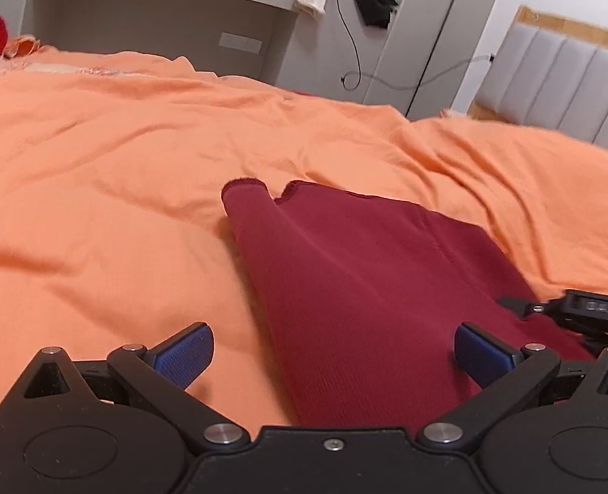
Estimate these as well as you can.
So how far away from us is the spot at (414,23) in this picture?
163.8 cm
Could you estimate how far the spot at (163,166) is from the camera?
33.4 cm
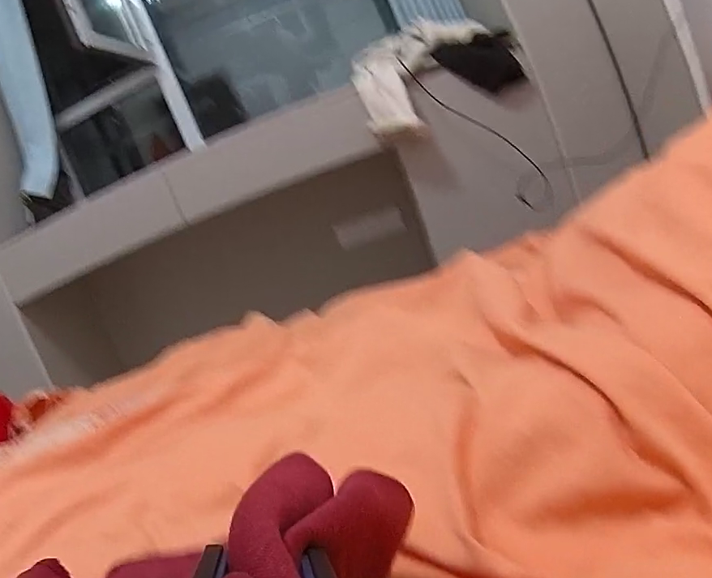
So how far away from us is the spot at (153,135) in this picture?
249.0 cm
Could you estimate how far the spot at (361,113) is from the camera?
173.2 cm
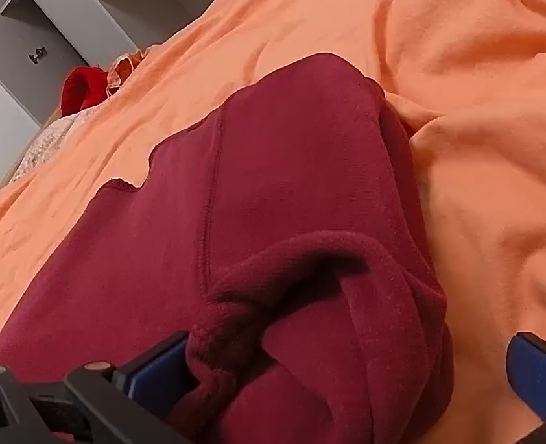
So how far away from us is the spot at (45,208) in this picture?
61.2 cm
Could you estimate how far the spot at (212,63) is from the camera?
50.2 cm
